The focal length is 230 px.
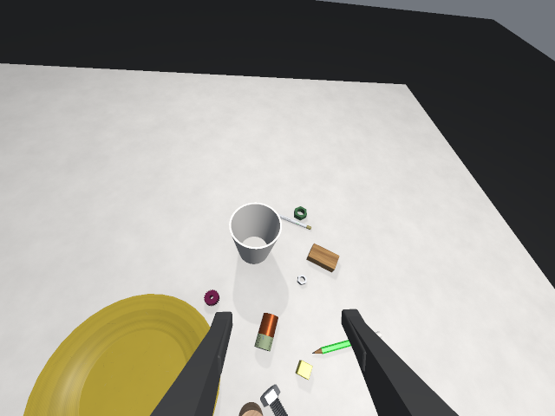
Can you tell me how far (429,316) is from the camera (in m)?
0.428

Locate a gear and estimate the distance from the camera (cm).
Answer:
(212, 295), 39.2 cm

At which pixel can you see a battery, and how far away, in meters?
[266,332], 0.361 meters

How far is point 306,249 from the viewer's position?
47.3 cm

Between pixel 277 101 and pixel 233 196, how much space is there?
0.392 meters

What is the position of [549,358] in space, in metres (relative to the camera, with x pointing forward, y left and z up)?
(0.412, -0.483, -0.267)

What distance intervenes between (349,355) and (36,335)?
18.92 inches

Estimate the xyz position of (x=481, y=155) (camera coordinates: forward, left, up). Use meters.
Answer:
(1.945, -1.711, 0.440)

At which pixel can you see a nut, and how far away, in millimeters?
[304, 278], 433 millimeters

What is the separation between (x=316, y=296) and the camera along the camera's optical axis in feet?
1.392

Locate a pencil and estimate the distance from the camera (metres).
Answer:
[337,346], 0.377 metres

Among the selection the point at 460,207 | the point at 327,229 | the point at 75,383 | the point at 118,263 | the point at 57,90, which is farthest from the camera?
the point at 57,90

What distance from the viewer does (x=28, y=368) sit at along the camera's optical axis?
0.326 metres

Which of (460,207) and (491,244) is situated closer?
(491,244)

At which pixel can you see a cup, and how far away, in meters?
(255, 230), 0.455 meters

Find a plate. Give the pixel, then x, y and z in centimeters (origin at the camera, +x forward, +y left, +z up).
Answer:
(120, 360), at (34.0, 23.0, -22.3)

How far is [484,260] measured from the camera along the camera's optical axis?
50.7 centimetres

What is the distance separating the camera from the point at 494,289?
472 millimetres

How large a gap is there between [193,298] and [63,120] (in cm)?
58.5

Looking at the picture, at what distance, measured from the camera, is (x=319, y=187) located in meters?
0.566

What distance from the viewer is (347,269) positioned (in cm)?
45.9

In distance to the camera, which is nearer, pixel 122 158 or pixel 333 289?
pixel 333 289

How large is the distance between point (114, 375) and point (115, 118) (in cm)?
59.0
